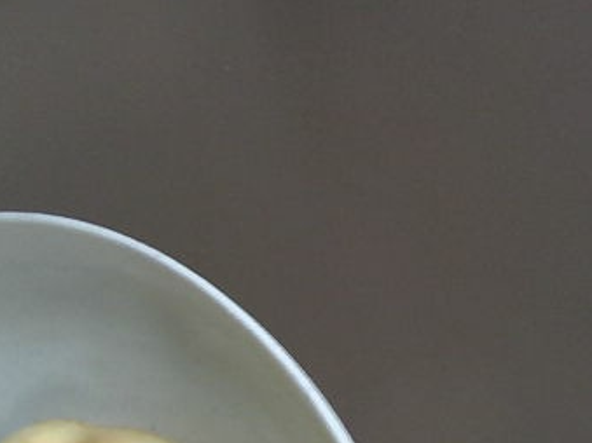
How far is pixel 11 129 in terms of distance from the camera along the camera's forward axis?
0.38 metres

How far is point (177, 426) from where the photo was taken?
19.9 cm

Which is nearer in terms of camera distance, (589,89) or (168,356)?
(168,356)

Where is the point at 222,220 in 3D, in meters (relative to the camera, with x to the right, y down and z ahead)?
(-0.029, 0.000, 0.328)

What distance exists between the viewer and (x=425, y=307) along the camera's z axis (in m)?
0.29

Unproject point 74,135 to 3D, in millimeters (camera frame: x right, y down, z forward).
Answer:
(-96, -37, 362)

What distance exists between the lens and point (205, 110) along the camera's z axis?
33.6 centimetres

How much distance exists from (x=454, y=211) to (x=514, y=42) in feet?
0.21

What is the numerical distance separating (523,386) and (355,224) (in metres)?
0.09

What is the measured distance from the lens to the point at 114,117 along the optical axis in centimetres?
35.4

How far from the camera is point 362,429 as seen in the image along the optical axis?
11.65 inches

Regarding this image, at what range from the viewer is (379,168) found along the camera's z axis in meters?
0.30

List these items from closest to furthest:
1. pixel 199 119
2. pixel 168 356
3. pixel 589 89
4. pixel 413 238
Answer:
pixel 168 356, pixel 589 89, pixel 413 238, pixel 199 119

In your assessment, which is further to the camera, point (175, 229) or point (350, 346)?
point (175, 229)

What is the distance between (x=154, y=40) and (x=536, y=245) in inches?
7.09

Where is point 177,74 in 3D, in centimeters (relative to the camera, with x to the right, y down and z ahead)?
(-4.9, -6.1, 34.3)

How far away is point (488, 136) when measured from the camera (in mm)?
287

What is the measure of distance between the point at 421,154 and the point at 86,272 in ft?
0.46

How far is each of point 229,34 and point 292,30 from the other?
0.03 meters

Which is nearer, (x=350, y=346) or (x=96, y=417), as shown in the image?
(x=96, y=417)

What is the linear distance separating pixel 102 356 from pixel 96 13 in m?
0.20

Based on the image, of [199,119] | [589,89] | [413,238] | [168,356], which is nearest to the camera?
[168,356]

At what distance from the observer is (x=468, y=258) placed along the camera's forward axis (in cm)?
28.6
